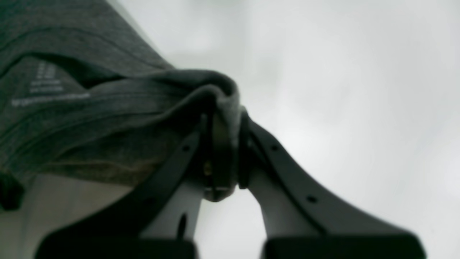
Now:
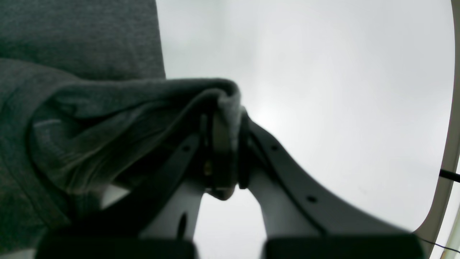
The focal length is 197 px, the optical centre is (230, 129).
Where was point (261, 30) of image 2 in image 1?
[359, 21]
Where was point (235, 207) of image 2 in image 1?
hidden
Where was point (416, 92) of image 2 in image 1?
out of view
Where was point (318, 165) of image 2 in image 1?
[391, 192]
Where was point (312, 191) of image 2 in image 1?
on the gripper
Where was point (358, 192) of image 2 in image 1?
[428, 230]
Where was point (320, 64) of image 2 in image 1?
[416, 73]
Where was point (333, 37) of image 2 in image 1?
[435, 42]
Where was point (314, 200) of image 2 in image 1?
on the gripper
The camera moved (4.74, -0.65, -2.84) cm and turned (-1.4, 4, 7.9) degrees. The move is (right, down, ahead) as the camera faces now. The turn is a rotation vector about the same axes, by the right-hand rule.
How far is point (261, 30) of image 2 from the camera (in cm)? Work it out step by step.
Match in image 1: (359, 21)
Lens distortion: small
Without the rotation = (359, 21) rotated by (1.4, -4, -7.9) degrees = (326, 4)
Shift in x = 326 - 261 = 65 px
Pixels from centre = 326 - 230 = 96 px
Depth = (focal length * move right - pixels from centre * move ahead) / shift = (197 * 4.74 - 96 * (-2.84)) / 65 = (933.78 - (-272.64)) / 65 = 1206.42 / 65 = 18.6 cm
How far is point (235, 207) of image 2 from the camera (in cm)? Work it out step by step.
Match in image 1: hidden, so can't triangulate
Estimated depth ≈ 20.3 cm
